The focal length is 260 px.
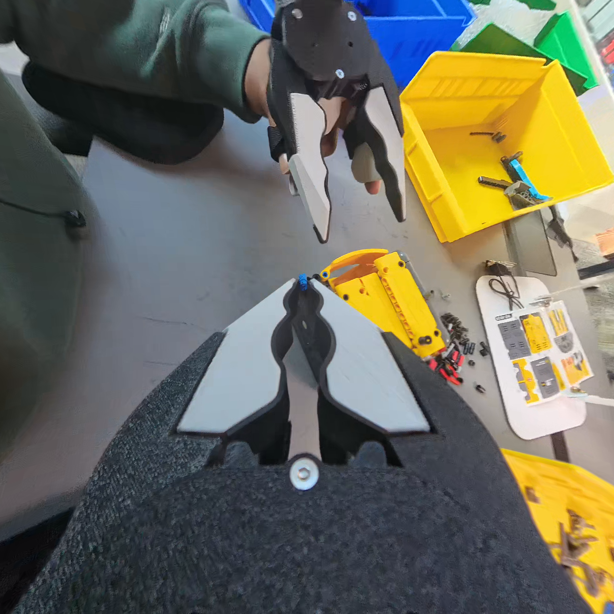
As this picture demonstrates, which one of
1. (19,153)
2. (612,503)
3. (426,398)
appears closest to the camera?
(426,398)

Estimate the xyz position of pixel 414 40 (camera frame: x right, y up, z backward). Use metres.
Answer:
(0.148, 0.366, -0.354)

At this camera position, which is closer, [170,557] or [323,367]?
[170,557]

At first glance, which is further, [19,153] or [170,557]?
[19,153]

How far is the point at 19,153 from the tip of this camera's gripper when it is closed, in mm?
205

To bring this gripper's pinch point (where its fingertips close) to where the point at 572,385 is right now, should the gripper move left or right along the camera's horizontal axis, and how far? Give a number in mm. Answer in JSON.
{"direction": "right", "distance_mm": 400}

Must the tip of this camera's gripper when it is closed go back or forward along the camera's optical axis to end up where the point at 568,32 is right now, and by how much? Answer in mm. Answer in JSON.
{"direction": "forward", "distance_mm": 373}

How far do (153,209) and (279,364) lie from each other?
254 millimetres

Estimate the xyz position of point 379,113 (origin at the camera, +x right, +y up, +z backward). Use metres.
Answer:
(0.057, 0.152, -0.203)

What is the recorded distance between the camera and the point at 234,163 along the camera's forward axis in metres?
0.30

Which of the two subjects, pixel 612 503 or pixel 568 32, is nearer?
pixel 612 503

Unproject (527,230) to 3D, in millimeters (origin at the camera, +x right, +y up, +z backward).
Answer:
(394, 137, -461)

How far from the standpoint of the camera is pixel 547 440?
351mm

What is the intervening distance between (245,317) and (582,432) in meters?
0.54

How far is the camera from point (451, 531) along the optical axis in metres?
0.04

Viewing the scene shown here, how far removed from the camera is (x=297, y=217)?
31.1 cm

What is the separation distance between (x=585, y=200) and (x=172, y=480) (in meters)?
3.06

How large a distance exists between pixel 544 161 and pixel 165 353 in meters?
0.65

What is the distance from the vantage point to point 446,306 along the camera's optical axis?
0.35 meters

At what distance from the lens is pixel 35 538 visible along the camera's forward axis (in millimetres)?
166

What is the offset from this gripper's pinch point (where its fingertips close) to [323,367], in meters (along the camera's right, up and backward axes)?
(0.005, -0.033, 0.072)

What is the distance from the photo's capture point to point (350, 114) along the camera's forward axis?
0.22 metres

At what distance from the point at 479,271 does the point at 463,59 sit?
274mm

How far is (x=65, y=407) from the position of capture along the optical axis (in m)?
0.20

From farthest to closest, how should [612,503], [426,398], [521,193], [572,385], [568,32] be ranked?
[568,32], [521,193], [572,385], [612,503], [426,398]

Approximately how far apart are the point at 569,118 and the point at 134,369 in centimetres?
68.9

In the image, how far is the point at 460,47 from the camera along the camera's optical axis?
0.44 metres
